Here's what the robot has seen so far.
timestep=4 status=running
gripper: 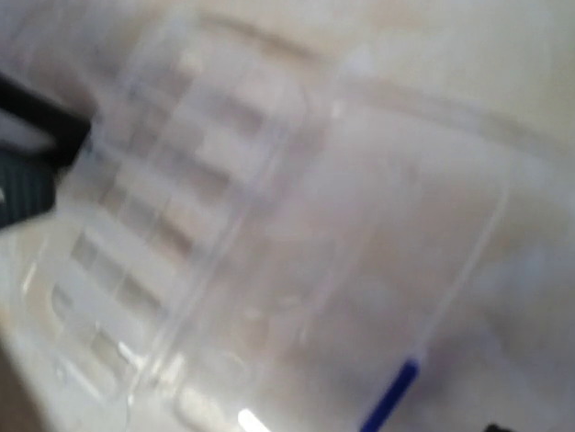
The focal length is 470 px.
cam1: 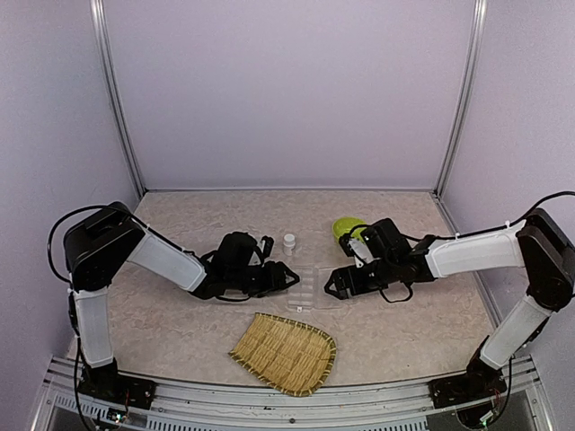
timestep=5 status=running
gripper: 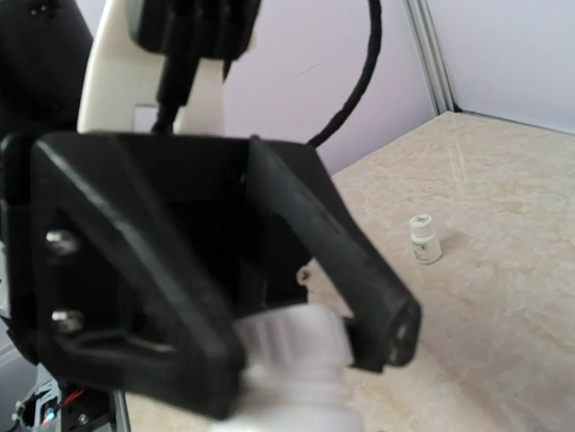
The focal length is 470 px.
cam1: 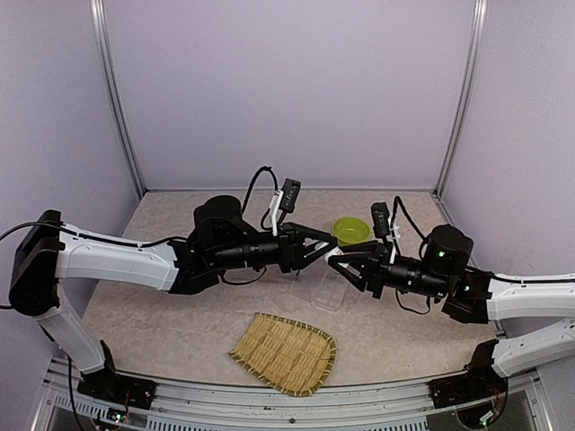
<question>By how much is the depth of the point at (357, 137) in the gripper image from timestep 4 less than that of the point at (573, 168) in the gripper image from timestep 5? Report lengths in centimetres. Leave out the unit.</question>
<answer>41.3</answer>
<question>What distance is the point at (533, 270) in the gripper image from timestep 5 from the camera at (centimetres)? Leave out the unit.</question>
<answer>44.2</answer>
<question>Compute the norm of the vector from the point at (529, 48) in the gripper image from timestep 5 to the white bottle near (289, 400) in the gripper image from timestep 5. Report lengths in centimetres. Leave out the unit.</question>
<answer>75.6</answer>
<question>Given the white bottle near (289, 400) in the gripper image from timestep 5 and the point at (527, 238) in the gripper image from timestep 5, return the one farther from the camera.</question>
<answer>point at (527, 238) in the gripper image from timestep 5</answer>
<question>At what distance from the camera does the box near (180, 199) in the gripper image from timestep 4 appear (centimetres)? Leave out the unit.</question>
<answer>16.5</answer>
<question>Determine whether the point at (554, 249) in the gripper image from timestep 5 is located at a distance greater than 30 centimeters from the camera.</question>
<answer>yes</answer>
